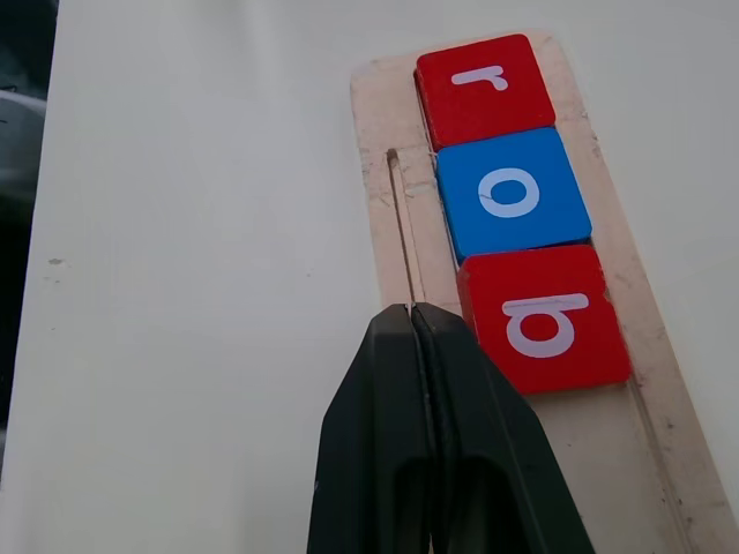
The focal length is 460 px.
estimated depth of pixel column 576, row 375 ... 9.5 centimeters
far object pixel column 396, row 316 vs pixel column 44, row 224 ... pixel column 44, row 224
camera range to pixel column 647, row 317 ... 10.7 centimeters
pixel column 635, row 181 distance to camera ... 12.7 centimeters
